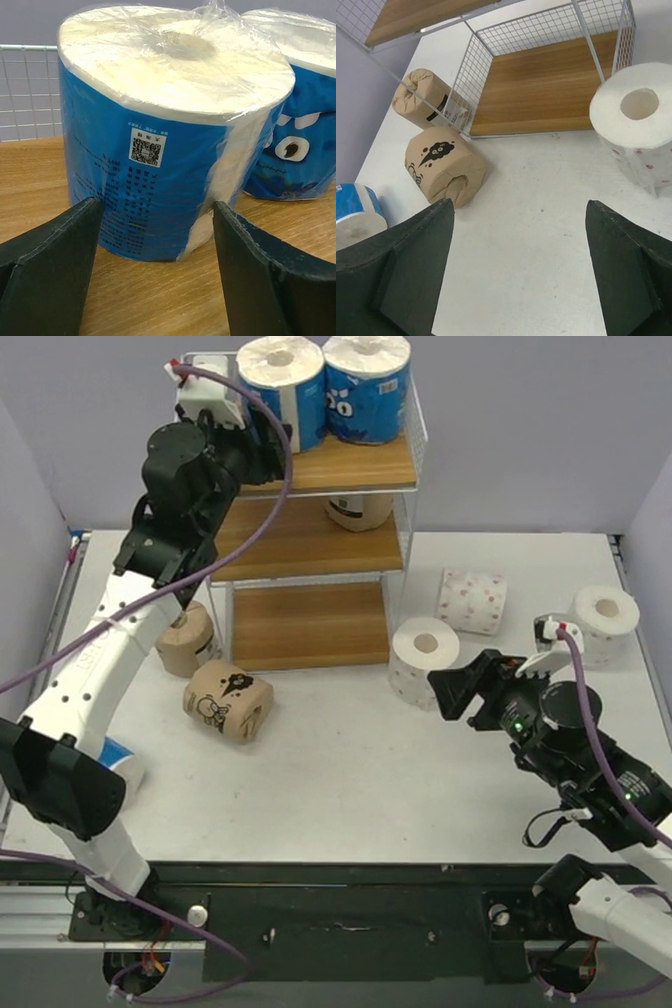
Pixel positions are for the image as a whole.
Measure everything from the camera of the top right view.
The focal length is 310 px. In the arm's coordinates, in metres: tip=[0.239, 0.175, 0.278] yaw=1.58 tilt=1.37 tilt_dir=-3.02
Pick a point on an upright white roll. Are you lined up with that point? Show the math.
Upright white roll: at (646, 122)
Where the gripper would land if lowered straight down: (633, 273)
Offset right in the picture ~ 0.057 m
Offset up in the picture ~ 0.131 m
Picture right, in the arm's axes = (cos(yaw), sin(yaw)) = (cos(1.58), sin(1.58)) = (-0.009, 1.000)
Picture up, in the arm's axes = (-sin(yaw), cos(yaw)) = (-1.000, -0.009)
Move = offset right * picture right + offset up * picture up = 0.057 * (-0.009, 1.000) + 0.131 * (-1.000, -0.009) = (-0.132, 0.056) m
Target = tip + move = (0.239, 0.175) + (-0.132, 0.056) = (0.107, 0.231) m
Length of the move = sqrt((-0.132)**2 + 0.056**2) = 0.143 m
Lined up (within 0.02 m)? 0.143 >= 0.02, so no
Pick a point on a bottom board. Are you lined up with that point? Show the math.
Bottom board: at (546, 84)
Where the gripper would land if lowered straight down: (633, 273)
Offset right in the picture ~ -0.098 m
Offset up in the picture ~ 0.330 m
Picture right, in the arm's axes = (cos(yaw), sin(yaw)) = (cos(1.58), sin(1.58)) = (-0.009, 1.000)
Picture up, in the arm's axes = (-sin(yaw), cos(yaw)) = (-1.000, -0.009)
Move = offset right * picture right + offset up * picture up = -0.098 * (-0.009, 1.000) + 0.330 * (-1.000, -0.009) = (-0.329, -0.101) m
Target = tip + move = (0.239, 0.175) + (-0.329, -0.101) = (-0.090, 0.074) m
Length of the move = sqrt((-0.329)**2 + (-0.101)**2) = 0.344 m
Lined up (within 0.02 m)? 0.344 >= 0.02, so no
